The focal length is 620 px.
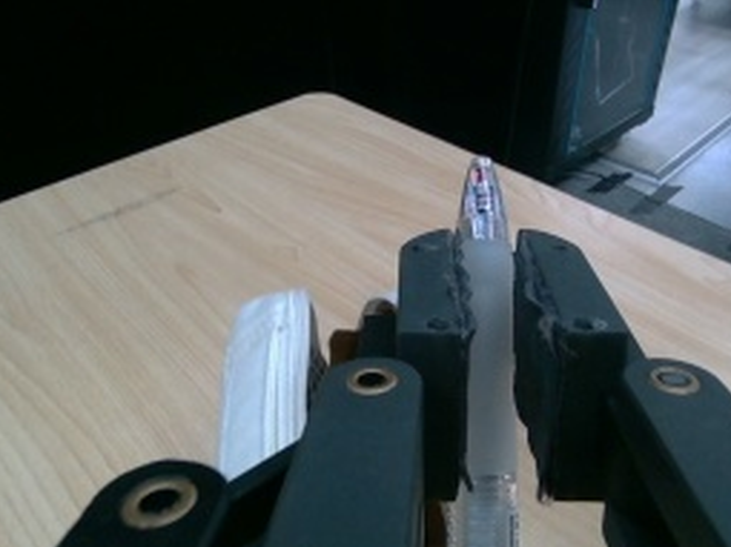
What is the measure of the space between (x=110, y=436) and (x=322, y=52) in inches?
41.78

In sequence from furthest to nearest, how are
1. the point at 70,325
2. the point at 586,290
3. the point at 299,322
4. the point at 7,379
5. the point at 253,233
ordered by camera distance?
the point at 253,233
the point at 70,325
the point at 7,379
the point at 299,322
the point at 586,290

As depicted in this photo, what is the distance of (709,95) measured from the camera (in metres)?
2.11

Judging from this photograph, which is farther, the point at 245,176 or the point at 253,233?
the point at 245,176

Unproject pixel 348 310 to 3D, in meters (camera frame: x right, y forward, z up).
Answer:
(-0.009, 0.368, -0.021)

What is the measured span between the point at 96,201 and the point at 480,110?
1105mm

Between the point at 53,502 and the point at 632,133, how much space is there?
1.98m

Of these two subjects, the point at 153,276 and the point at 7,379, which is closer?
the point at 7,379

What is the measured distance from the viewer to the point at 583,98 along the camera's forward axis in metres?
1.54

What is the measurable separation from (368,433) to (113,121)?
1.02 meters

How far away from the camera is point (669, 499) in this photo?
0.06m

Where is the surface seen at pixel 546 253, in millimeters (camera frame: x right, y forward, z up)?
(29, 96, 3)

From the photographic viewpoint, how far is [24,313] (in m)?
0.38

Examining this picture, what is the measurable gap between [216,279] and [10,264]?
137 millimetres

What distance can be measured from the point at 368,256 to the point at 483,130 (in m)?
1.13

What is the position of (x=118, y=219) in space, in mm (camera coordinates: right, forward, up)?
(-172, 458, 39)

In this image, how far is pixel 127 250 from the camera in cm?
42.6

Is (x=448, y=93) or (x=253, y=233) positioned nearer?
(x=253, y=233)

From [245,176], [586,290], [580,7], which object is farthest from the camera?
[580,7]

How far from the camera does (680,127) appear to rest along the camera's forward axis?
6.353 feet

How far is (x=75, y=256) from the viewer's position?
425 millimetres

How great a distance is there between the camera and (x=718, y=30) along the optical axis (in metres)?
2.69

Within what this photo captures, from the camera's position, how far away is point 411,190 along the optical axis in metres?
0.47
